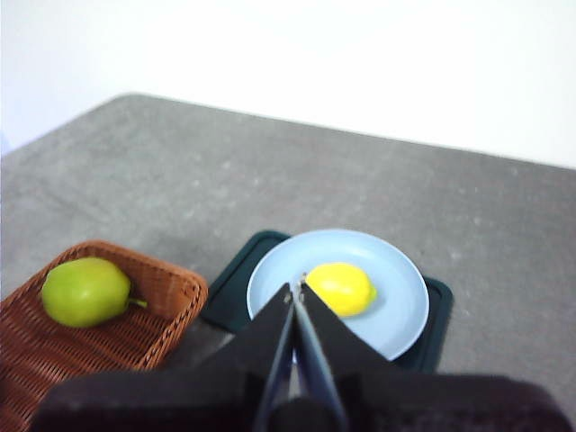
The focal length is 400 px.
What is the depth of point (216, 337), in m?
0.451
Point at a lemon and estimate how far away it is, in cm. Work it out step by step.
Pixel: (342, 288)
Edges: (322, 265), (366, 309)
Apparent span = √((366 - 322)² + (309 - 265)²) = 62 px
Real span ≈ 6.5 cm
Depth = focal length · real span / apparent span = 400 · 6.5 / 62 = 41.9 cm
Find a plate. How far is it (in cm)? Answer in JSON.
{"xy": [405, 301], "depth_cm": 45.9}
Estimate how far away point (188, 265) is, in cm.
54.4
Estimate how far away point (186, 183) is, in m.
0.707
